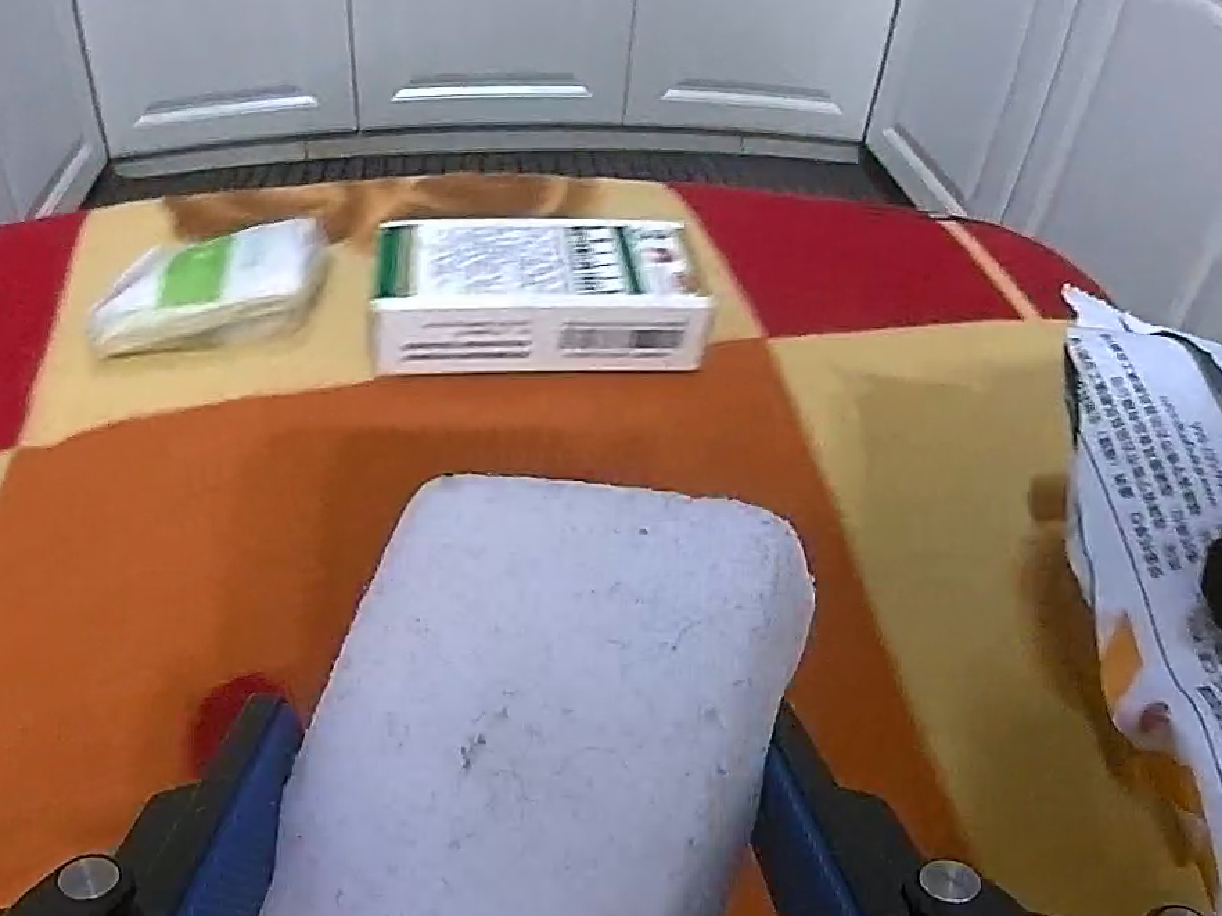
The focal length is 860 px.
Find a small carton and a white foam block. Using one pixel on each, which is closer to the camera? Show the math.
Small carton: at (471, 294), depth: about 25.0 cm
White foam block: at (525, 782), depth: about 9.7 cm
Compare the depths: 9.7 < 25.0
Closer to the camera: white foam block
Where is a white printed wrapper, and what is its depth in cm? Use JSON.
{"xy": [1149, 495], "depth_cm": 11.8}
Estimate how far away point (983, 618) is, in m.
0.216
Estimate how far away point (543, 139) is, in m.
1.395
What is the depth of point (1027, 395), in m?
0.276
